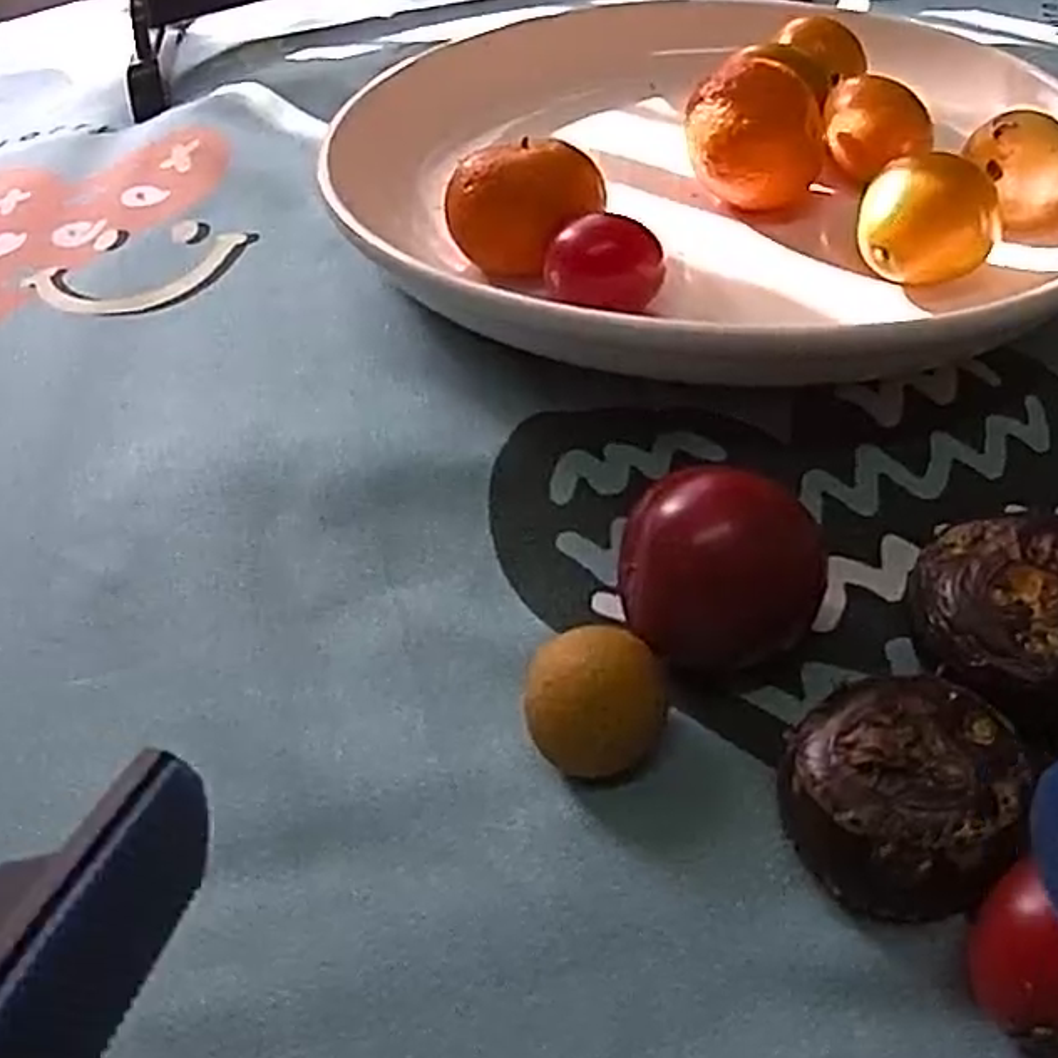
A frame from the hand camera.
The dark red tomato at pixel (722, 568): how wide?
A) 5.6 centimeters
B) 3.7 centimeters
B
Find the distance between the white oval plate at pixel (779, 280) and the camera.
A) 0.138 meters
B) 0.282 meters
B
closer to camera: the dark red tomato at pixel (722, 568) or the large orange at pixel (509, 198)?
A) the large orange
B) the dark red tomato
B
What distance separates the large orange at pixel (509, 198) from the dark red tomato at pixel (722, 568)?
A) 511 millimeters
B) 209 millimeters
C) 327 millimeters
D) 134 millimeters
D
